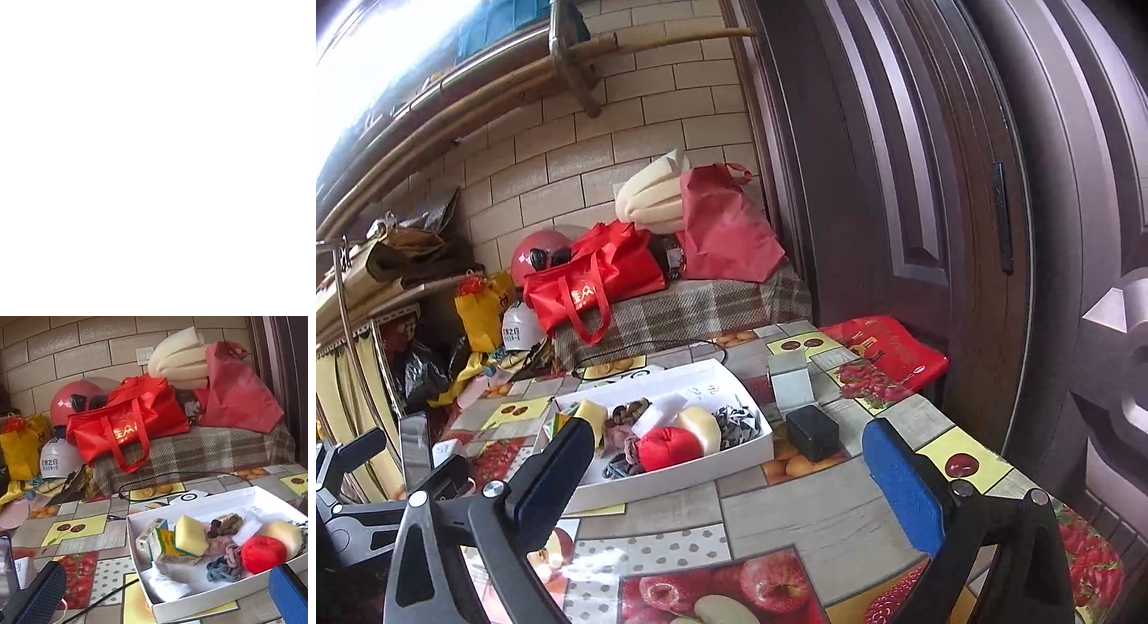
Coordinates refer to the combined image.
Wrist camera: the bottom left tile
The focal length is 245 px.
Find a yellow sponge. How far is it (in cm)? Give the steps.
Position in the image: (190, 535)
Edges: (174, 529), (208, 543)
Size in the image = sqrt((208 - 174)^2 + (543 - 529)^2) = 37 px
True size ≈ 5.5 cm
Depth = focal length * true size / size in the image = 245 * 5.5 / 37 = 36.4 cm
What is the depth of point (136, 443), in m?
0.772
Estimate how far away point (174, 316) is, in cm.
90.1
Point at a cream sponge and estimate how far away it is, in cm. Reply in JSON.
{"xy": [283, 533], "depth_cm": 33.4}
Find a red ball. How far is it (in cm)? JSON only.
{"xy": [263, 554], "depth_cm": 31.2}
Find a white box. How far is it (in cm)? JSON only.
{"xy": [194, 606], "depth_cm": 28.4}
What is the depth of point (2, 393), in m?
0.895
